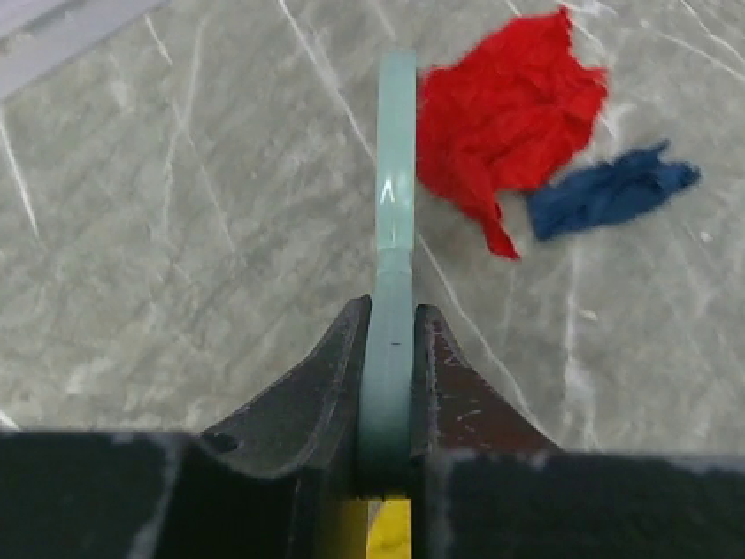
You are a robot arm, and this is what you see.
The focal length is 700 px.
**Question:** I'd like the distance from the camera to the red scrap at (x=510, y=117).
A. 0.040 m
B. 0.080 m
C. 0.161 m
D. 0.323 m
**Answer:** D

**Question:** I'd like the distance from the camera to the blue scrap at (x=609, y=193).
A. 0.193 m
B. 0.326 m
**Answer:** B

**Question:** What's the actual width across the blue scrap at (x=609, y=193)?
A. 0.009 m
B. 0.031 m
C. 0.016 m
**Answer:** B

